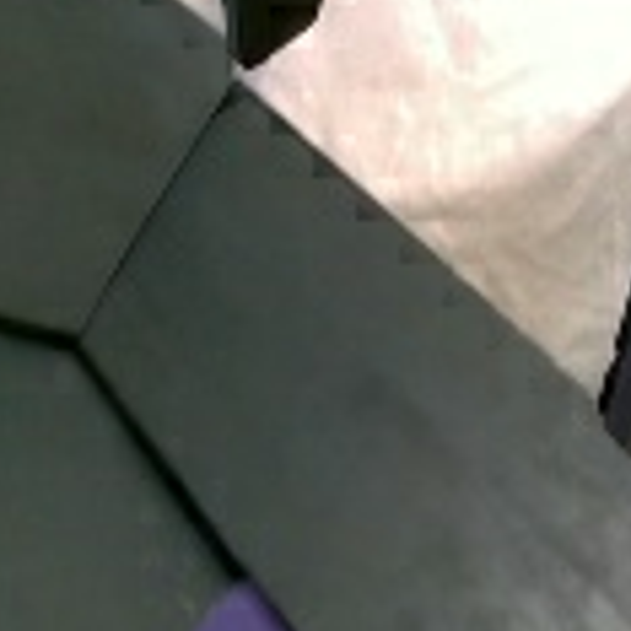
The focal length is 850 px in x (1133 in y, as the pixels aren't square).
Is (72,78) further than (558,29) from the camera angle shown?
No

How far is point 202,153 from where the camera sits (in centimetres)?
61.0

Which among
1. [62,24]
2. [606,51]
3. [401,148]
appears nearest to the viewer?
[62,24]

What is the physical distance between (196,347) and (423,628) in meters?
0.189

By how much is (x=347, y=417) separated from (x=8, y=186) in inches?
8.34

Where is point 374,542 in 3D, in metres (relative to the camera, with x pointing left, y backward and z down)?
(-0.030, -0.419, 0.085)

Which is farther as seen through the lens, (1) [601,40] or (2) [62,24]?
(1) [601,40]

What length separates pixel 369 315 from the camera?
1.675ft

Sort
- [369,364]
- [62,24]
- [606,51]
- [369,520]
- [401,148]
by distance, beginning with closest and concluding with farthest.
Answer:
[369,520]
[369,364]
[62,24]
[606,51]
[401,148]

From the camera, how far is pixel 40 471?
1.291 feet

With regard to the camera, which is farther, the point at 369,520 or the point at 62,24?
the point at 62,24

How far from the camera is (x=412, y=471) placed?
0.442 metres

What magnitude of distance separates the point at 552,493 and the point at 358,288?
0.518ft

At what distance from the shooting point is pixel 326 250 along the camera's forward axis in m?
0.547

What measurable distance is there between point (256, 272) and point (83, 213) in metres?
0.107

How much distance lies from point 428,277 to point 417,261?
0.041 ft

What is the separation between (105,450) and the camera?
44.8cm

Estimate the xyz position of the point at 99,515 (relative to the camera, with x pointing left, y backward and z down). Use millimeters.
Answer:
(98, -395, 69)

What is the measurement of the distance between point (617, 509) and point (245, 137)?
1.090 feet

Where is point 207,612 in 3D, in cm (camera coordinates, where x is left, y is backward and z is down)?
(4.8, -38.6, 10.1)

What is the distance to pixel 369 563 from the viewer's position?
412 mm

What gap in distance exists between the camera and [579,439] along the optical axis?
0.449 meters

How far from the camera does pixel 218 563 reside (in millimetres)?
426
